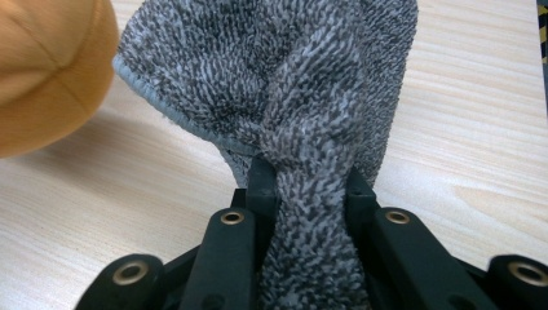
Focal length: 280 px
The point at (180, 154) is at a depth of 19.0 cm.
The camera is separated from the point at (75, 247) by 16.4 cm.
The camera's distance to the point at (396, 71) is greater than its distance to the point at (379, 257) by 4.0 cm.
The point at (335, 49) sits 7.4 cm from the camera.
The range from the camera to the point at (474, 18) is 24.1 cm.
